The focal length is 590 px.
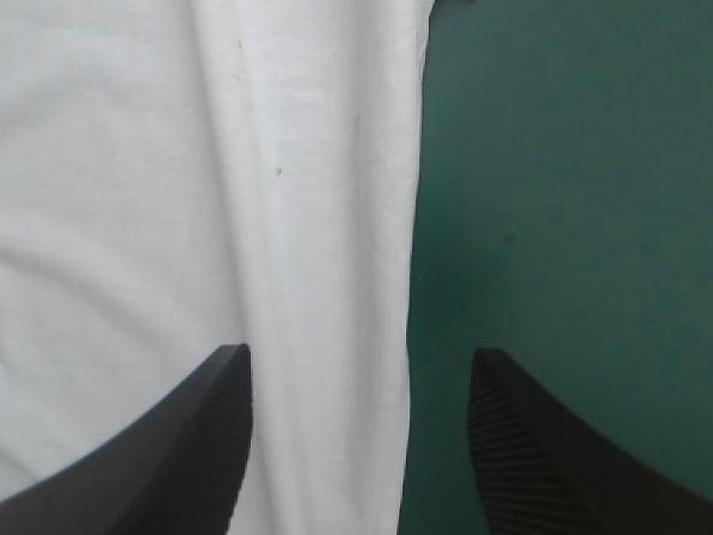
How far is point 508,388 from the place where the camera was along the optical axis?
0.329 ft

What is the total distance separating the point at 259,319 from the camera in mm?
247

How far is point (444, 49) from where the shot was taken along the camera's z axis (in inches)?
9.40

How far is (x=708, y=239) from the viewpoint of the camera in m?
0.23

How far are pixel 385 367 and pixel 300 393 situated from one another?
3.8 centimetres

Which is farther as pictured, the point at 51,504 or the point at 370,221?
the point at 370,221

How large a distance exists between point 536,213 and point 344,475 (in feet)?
0.43

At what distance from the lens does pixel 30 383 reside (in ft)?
0.86

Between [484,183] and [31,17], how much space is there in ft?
0.68

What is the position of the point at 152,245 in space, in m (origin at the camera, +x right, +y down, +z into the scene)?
(-0.087, -0.010, 0.252)

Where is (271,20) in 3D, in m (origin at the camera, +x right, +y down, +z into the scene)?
(-0.035, -0.103, 0.241)

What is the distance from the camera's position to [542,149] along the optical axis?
9.37 inches

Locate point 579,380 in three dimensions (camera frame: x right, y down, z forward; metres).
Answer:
(0.091, 0.046, 0.245)

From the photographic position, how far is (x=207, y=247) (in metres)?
0.25

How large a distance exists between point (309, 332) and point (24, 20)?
0.599 ft

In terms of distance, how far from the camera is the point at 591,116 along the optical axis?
0.23m

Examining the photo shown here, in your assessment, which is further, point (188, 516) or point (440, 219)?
point (440, 219)

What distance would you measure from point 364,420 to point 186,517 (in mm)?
162

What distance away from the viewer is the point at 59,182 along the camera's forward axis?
0.25 meters

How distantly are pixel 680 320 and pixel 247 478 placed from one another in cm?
18.5
